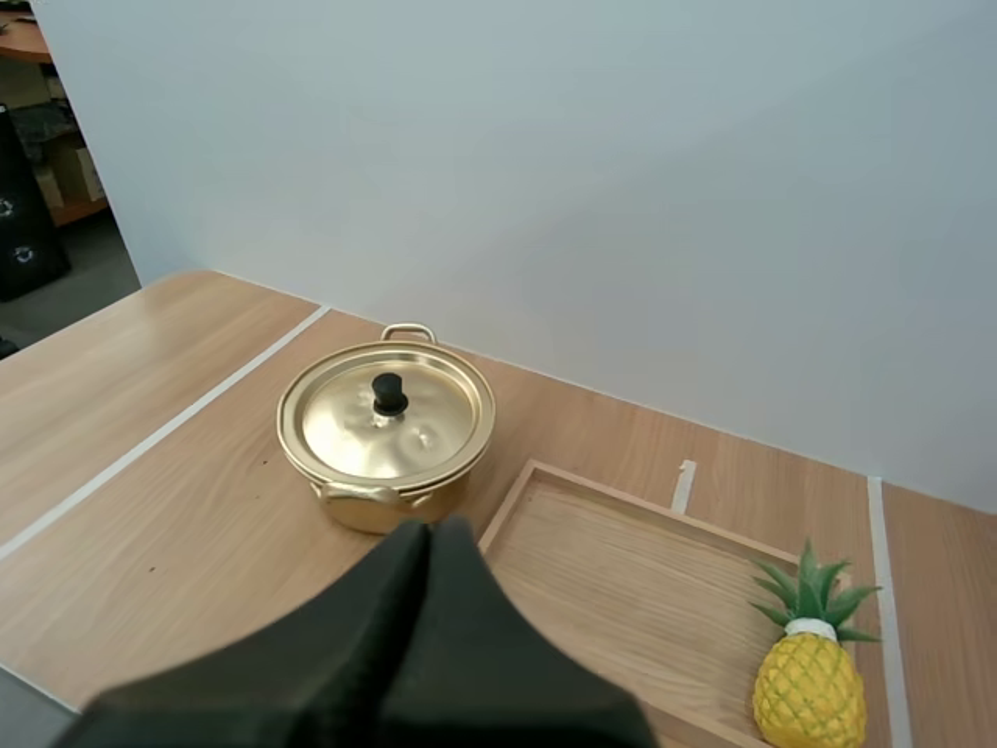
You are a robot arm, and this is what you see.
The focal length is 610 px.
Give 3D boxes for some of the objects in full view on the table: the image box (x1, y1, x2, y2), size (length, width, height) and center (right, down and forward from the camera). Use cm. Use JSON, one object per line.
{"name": "gold metal pot", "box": [277, 323, 495, 533], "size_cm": [31.0, 16.3, 10.3], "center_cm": [-10.8, 1.3, 53.7]}

